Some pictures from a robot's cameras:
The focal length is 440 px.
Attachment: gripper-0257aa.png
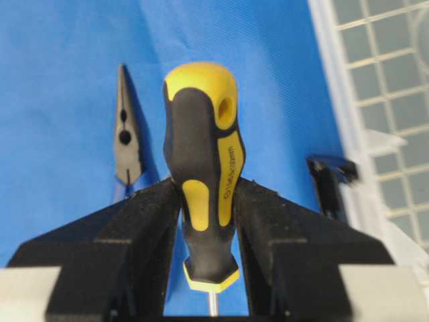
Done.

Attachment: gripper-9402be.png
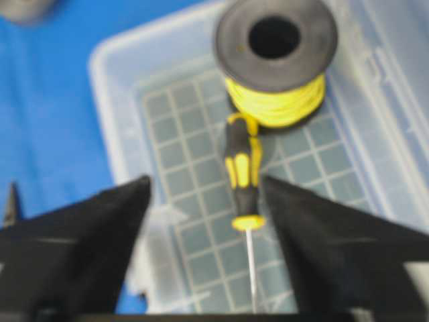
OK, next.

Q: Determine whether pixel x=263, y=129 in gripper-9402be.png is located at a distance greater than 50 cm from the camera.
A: no
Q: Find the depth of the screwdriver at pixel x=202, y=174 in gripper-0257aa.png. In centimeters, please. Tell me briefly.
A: It's 12.4 cm away.
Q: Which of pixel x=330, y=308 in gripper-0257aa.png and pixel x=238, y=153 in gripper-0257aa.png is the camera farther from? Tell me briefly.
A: Pixel x=238, y=153 in gripper-0257aa.png is the more distant one.
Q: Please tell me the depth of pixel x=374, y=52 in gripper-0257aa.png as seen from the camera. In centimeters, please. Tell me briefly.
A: Around 26.3 cm.
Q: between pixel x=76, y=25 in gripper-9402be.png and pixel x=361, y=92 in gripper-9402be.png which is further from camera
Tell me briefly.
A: Pixel x=76, y=25 in gripper-9402be.png is further away.
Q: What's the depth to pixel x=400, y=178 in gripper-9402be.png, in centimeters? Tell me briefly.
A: Estimated at 31.4 cm.
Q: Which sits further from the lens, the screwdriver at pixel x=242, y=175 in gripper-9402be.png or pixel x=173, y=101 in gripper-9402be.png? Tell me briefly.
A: Pixel x=173, y=101 in gripper-9402be.png.
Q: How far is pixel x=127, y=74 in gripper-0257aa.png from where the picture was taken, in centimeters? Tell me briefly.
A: The depth is 27.4 cm.
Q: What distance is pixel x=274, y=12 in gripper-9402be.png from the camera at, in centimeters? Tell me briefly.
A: Pixel x=274, y=12 in gripper-9402be.png sits about 27.3 cm away.
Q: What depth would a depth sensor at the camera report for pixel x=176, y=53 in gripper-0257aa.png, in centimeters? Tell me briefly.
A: I'd say 26.9 cm.
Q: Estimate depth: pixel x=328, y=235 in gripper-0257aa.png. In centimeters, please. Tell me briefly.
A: Approximately 9.3 cm.
